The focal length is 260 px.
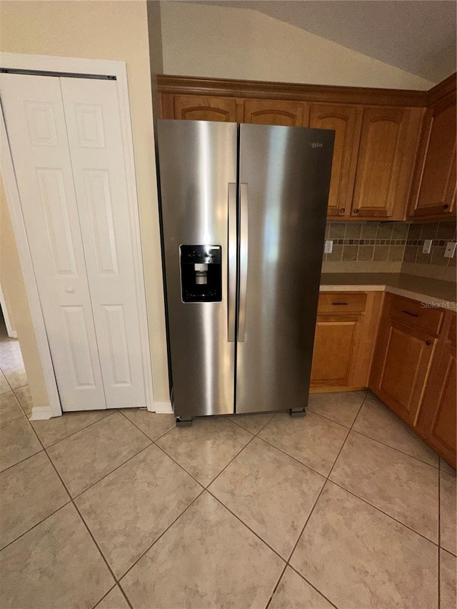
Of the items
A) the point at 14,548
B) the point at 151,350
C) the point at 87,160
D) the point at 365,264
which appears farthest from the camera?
the point at 365,264

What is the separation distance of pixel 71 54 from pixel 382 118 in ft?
6.50

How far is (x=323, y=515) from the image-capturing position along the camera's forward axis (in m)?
1.25

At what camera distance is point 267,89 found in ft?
5.67

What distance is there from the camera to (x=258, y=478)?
143 cm

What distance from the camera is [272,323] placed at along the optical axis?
160cm

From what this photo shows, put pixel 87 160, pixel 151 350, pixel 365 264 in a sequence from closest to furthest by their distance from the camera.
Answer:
pixel 87 160, pixel 151 350, pixel 365 264

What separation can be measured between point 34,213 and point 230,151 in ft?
3.86

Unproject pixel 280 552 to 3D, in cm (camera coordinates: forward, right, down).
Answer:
(110, 23, 107)

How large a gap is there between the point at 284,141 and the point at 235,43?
1245mm

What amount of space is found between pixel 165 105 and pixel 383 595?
2.75 m

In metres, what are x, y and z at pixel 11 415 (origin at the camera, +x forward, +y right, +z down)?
(1.90, -1.60, 0.82)

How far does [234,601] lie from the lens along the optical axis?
37.9 inches

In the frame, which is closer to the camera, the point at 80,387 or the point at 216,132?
the point at 216,132

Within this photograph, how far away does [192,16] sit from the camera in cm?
181

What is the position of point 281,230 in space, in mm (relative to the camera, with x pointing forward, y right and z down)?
(1428, 296, -410)

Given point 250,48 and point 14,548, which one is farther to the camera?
point 250,48

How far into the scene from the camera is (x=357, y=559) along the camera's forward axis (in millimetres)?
1087

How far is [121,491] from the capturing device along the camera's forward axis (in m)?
1.36

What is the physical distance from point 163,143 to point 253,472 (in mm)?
1821

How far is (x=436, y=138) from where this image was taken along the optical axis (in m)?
1.77

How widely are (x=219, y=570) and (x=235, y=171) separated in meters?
1.79

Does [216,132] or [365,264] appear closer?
[216,132]
